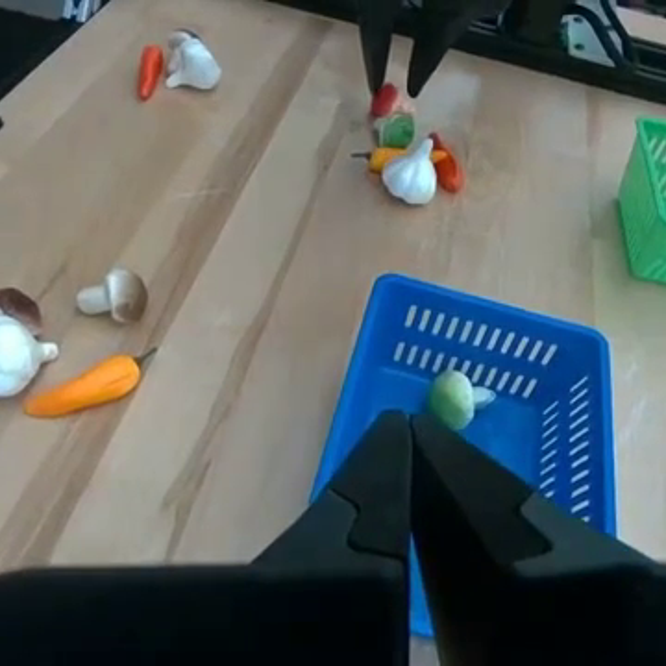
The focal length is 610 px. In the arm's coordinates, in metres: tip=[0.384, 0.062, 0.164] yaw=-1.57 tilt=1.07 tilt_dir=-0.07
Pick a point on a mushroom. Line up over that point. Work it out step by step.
Mushroom: pixel (115, 296)
Going straight down, the gripper lands at: (325, 659)
Offset right in the image ≈ -0.112 m
Offset up in the image ≈ 0.153 m
Image right, in the arm's axes = (cos(yaw), sin(yaw)) = (cos(-1.57), sin(-1.57)) = (0.001, -1.000)
Image up, in the arm's axes = (-sin(yaw), cos(yaw)) = (1.000, 0.001)
Move = offset right · image right + offset up · image up = -0.112 · (0.001, -1.000) + 0.153 · (1.000, 0.001) = (0.153, 0.112) m
Target = tip + move = (0.384, 0.062) + (0.153, 0.112) = (0.537, 0.174) m
Distance to move = √(0.153² + 0.112²) = 0.190 m
Already lined up (within 0.02 m)? 0.190 ≥ 0.02, so no
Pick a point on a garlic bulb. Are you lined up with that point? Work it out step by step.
Garlic bulb: pixel (407, 176)
Going straight down, the gripper lands at: (325, 659)
Offset right in the image ≈ 0.043 m
Offset up in the image ≈ 0.275 m
Image right, in the arm's axes = (cos(yaw), sin(yaw)) = (cos(-1.57), sin(-1.57)) = (0.001, -1.000)
Image up, in the arm's axes = (-sin(yaw), cos(yaw)) = (1.000, 0.001)
Move = offset right · image right + offset up · image up = 0.043 · (0.001, -1.000) + 0.275 · (1.000, 0.001) = (0.275, -0.043) m
Target = tip + move = (0.384, 0.062) + (0.275, -0.043) = (0.659, 0.019) m
Distance to move = √(0.275² + (-0.043)²) = 0.278 m
Lined up (within 0.02 m)? 0.278 ≥ 0.02, so no
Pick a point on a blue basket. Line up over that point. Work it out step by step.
Blue basket: pixel (435, 330)
Going straight down, the gripper lands at: (325, 659)
Offset right in the image ≈ 0.047 m
Offset up in the image ≈ 0.139 m
Image right, in the arm's axes = (cos(yaw), sin(yaw)) = (cos(-1.57), sin(-1.57)) = (0.001, -1.000)
Image up, in the arm's axes = (-sin(yaw), cos(yaw)) = (1.000, 0.001)
Move = offset right · image right + offset up · image up = 0.047 · (0.001, -1.000) + 0.139 · (1.000, 0.001) = (0.139, -0.047) m
Target = tip + move = (0.384, 0.062) + (0.139, -0.047) = (0.523, 0.015) m
Distance to move = √(0.139² + (-0.047)²) = 0.147 m
Already lined up (within 0.02 m)? 0.147 ≥ 0.02, so no
